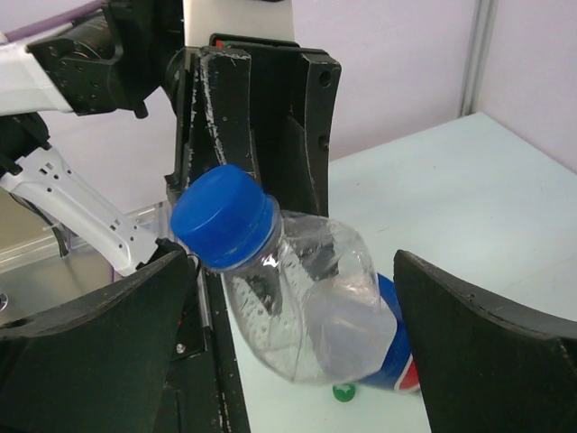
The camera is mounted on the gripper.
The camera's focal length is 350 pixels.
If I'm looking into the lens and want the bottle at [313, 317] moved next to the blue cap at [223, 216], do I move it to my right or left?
right
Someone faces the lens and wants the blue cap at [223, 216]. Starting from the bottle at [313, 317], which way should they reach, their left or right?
right
